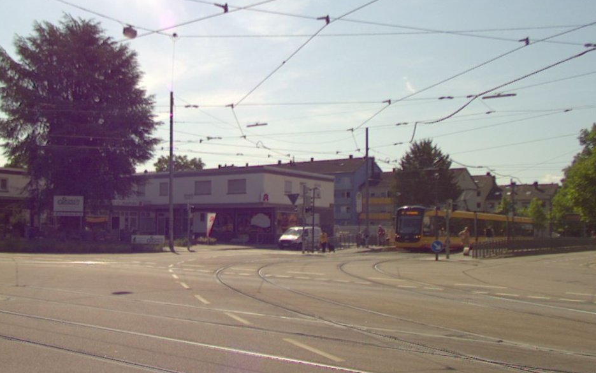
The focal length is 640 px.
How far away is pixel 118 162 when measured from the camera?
50.6m

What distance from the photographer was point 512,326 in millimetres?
11443

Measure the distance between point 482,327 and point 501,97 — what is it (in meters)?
26.8

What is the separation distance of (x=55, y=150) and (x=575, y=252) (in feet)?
162

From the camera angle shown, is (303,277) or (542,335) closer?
(542,335)

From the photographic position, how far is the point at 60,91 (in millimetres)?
50639

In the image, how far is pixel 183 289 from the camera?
52.4ft

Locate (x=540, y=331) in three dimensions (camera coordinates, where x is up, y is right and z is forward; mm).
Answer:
(-2230, 3723, 10966)

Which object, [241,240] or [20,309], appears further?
[241,240]

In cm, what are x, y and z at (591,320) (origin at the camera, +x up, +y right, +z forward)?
(-239, 522, 1287)

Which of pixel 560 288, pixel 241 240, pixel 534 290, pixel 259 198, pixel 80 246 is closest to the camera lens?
pixel 534 290

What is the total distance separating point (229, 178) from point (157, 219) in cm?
1189

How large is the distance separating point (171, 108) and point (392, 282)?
30443mm

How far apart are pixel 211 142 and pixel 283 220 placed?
35061 mm

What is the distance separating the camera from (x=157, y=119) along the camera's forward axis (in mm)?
52026

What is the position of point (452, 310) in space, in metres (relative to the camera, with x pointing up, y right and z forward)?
(-2.42, 2.99, 13.57)

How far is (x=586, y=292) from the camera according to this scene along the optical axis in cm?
2037

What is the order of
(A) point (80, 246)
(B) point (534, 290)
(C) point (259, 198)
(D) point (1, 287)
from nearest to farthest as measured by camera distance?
(D) point (1, 287)
(B) point (534, 290)
(A) point (80, 246)
(C) point (259, 198)

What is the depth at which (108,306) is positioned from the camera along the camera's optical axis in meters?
12.0

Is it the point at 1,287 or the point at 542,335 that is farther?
the point at 1,287

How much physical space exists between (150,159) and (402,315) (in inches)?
1756

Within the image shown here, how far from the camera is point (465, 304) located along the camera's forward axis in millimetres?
15199

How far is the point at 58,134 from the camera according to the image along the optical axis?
4574 cm
